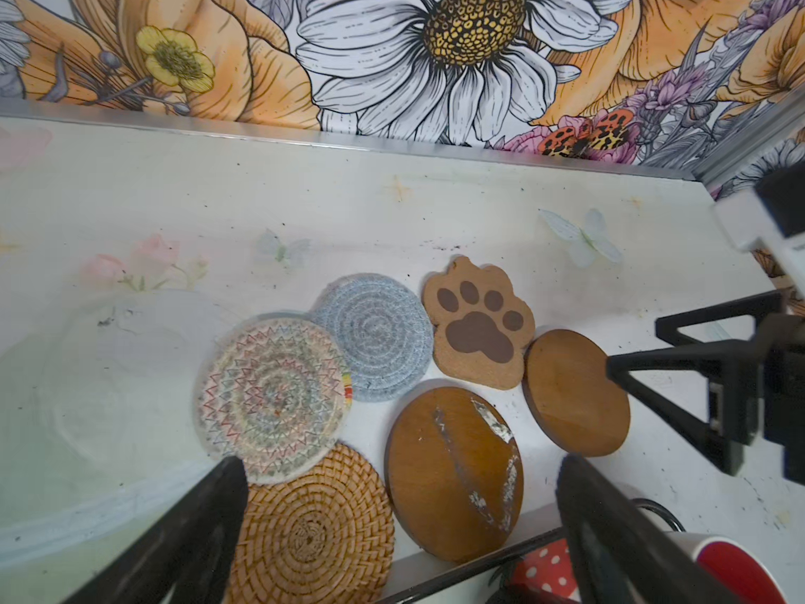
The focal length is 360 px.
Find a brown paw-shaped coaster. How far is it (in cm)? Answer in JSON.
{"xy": [482, 320], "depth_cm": 34.4}
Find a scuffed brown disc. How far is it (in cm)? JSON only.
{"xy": [577, 404], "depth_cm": 32.8}
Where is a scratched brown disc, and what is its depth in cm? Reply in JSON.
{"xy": [454, 466], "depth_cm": 27.0}
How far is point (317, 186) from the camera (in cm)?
36.8
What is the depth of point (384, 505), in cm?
24.9
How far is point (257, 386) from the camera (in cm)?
25.6
